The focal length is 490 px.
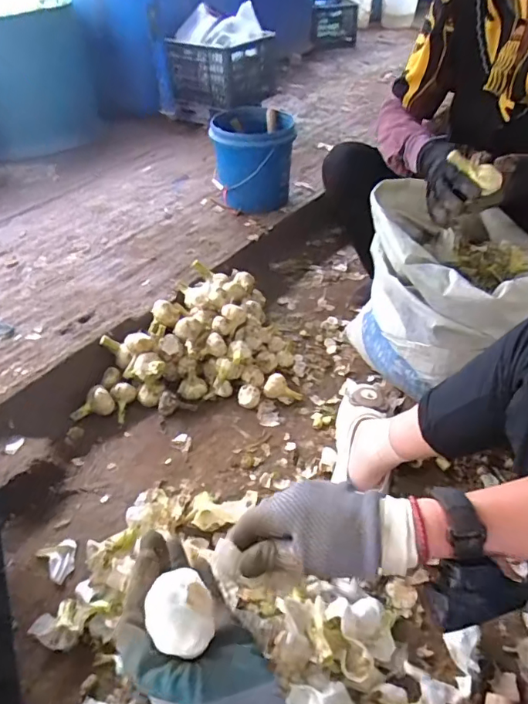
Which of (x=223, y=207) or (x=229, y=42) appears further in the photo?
(x=229, y=42)

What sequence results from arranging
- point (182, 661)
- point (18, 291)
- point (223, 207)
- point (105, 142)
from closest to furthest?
1. point (182, 661)
2. point (18, 291)
3. point (223, 207)
4. point (105, 142)

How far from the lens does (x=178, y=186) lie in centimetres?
162.7

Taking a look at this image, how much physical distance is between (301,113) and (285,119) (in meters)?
0.794

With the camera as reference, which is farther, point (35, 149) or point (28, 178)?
point (35, 149)

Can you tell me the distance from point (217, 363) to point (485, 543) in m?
0.759

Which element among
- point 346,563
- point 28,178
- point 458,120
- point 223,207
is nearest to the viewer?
point 346,563

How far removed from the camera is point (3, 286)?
1.227m

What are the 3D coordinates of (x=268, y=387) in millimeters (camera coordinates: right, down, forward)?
(9, 75, 1031)

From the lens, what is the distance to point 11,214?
4.933 feet

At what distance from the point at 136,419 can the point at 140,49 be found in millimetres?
1462

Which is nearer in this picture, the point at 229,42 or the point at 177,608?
the point at 177,608

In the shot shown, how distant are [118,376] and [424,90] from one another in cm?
88.6

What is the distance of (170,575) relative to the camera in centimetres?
34.6

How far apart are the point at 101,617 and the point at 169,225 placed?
3.353ft

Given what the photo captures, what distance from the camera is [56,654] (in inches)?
27.49

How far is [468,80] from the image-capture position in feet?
3.050

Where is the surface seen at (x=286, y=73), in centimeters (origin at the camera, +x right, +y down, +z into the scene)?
(11.2, -142.1, 248.0)

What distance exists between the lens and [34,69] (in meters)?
1.668

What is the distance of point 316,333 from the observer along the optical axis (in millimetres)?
1225

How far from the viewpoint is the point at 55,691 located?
2.170 feet

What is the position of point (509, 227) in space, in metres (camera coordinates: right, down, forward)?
(0.455, -0.231, 0.899)

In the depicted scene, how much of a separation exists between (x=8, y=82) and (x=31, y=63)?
110 millimetres
